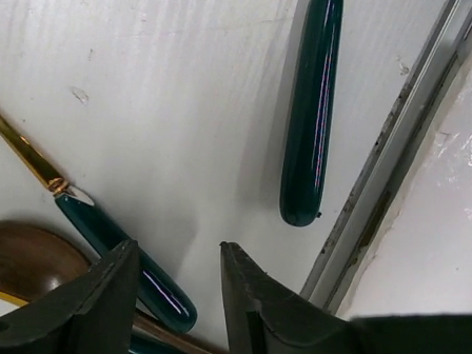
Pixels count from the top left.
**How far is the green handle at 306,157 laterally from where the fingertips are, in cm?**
Right 4.7 cm

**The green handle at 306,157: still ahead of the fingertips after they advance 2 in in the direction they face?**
No

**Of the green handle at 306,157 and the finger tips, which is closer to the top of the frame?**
The green handle at 306,157

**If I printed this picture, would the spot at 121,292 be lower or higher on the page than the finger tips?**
Lower

